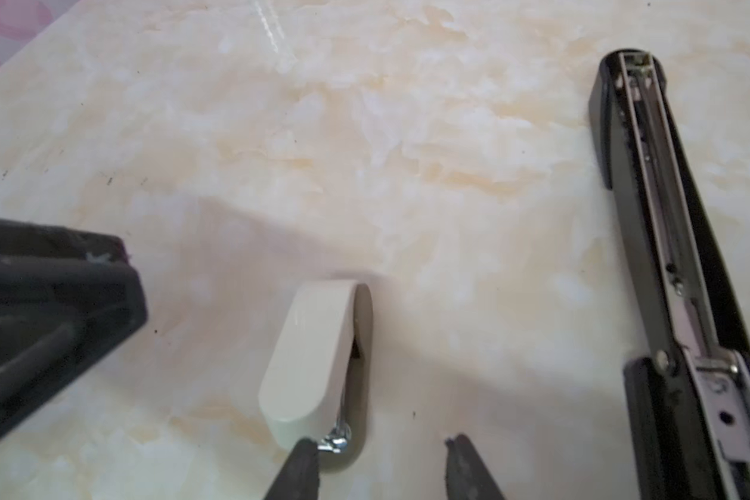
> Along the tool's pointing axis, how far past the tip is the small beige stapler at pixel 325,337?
About 5.2cm.
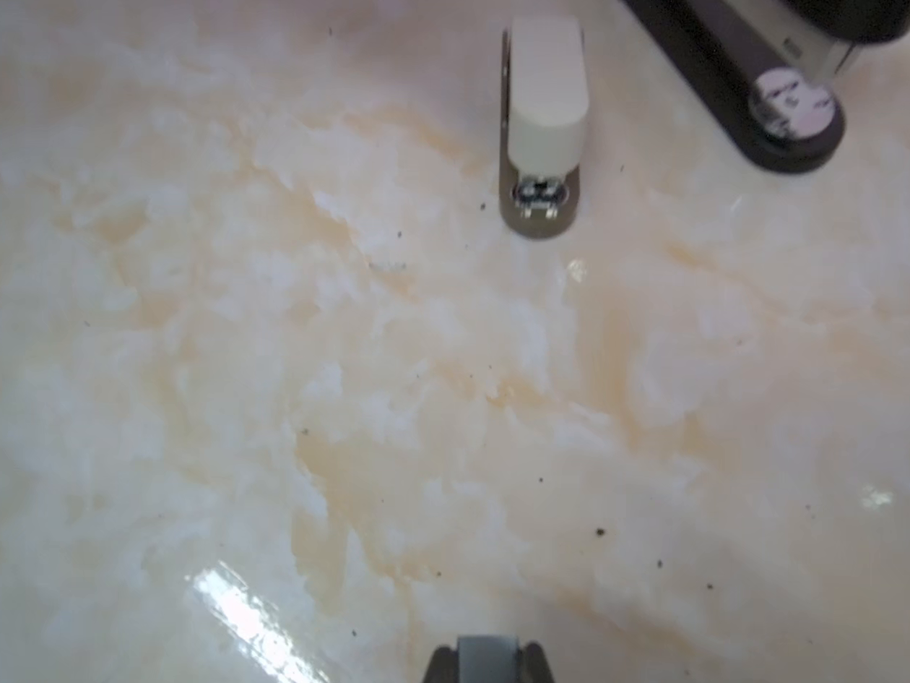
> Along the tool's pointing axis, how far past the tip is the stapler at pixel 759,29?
About 13.4cm.
